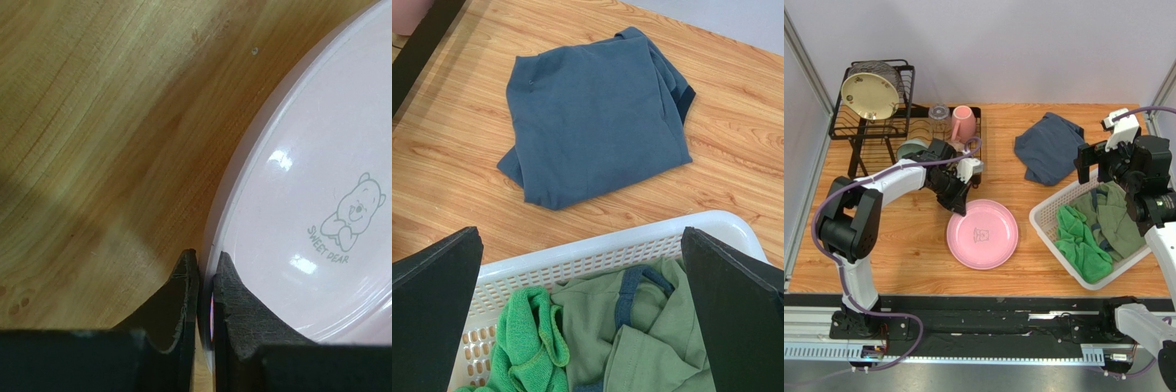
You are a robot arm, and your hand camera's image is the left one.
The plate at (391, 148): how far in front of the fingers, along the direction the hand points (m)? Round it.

~0.06m

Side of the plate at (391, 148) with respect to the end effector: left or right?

Right

